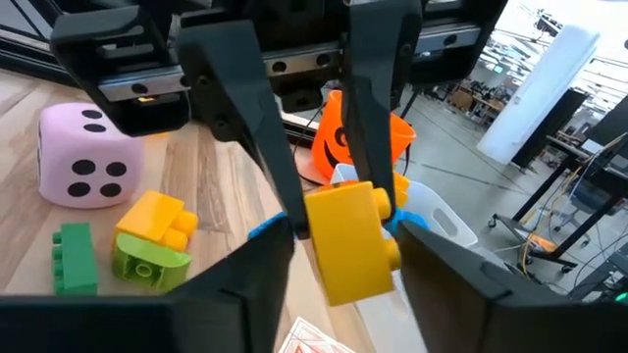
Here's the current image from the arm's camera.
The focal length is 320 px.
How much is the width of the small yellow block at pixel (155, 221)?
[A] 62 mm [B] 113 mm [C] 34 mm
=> A
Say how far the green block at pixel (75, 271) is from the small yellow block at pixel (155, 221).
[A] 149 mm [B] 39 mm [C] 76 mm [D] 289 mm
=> C
